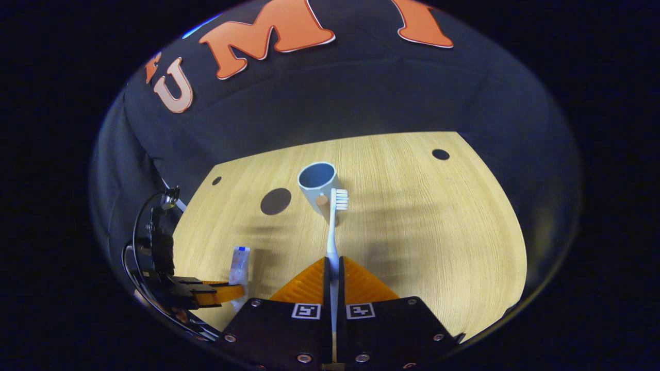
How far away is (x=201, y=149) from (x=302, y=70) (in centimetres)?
64.9

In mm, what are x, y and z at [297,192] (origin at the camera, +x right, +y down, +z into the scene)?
(-87, 6, 431)

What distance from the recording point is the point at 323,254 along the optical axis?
0.296 m

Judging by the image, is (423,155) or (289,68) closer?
(289,68)

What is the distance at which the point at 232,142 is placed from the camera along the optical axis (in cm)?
58.0

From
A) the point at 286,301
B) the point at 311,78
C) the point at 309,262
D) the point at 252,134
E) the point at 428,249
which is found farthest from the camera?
the point at 252,134

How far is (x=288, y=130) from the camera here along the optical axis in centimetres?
52.5

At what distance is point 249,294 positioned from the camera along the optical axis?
25.2 centimetres

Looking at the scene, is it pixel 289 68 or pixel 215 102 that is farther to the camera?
pixel 215 102

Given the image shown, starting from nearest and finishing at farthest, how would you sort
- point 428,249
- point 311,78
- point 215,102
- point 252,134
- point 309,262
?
point 428,249 → point 309,262 → point 311,78 → point 215,102 → point 252,134

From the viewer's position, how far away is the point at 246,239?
1.177 ft

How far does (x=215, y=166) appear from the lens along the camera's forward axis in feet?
2.377

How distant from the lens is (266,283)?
0.269m

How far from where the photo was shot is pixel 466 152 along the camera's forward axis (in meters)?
0.381

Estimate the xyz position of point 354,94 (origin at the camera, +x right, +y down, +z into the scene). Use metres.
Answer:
(0.065, -0.299, 0.382)

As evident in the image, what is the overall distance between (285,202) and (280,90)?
36.1 centimetres

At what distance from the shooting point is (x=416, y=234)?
0.275 meters

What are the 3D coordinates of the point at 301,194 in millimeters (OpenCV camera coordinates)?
(-77, 10, 425)

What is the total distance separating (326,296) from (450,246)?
0.277 m

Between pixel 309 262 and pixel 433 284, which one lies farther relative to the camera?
pixel 309 262

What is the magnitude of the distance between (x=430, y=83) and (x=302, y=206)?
1.682 feet

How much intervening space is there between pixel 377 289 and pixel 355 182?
0.336 meters

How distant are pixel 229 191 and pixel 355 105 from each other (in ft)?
1.739
